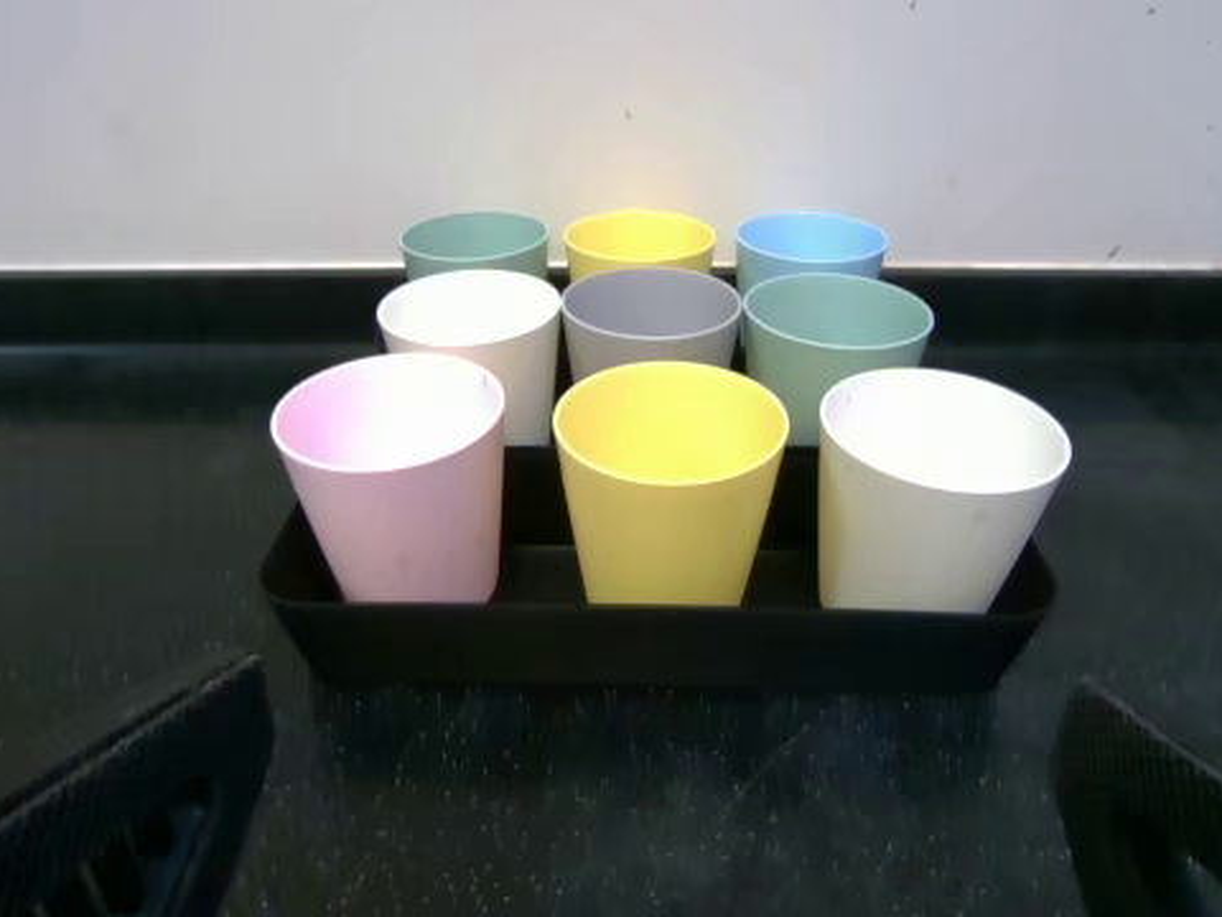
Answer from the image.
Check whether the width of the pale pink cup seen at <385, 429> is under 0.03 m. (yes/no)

no

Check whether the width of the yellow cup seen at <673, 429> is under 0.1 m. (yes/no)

yes

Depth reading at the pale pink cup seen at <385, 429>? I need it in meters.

roughly 0.300 m

